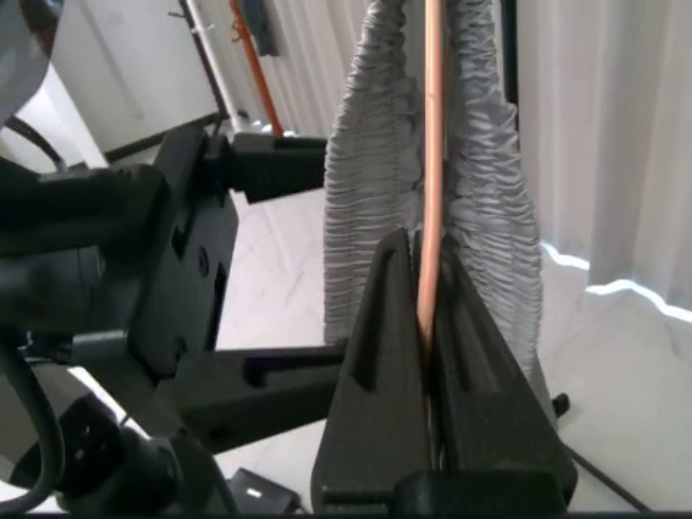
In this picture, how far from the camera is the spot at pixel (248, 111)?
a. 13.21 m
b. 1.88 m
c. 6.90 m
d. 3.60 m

d.

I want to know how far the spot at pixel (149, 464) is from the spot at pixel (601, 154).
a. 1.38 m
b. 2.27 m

a.

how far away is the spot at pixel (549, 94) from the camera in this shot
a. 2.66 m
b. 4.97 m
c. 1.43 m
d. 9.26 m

c.

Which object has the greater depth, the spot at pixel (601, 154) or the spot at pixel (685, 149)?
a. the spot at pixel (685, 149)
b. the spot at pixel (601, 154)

b.

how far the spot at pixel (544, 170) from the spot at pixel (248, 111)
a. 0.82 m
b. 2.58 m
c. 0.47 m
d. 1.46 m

b.

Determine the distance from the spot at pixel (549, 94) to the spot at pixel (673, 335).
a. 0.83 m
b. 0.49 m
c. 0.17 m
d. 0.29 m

a.

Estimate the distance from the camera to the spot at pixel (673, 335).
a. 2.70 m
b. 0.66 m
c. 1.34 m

c.

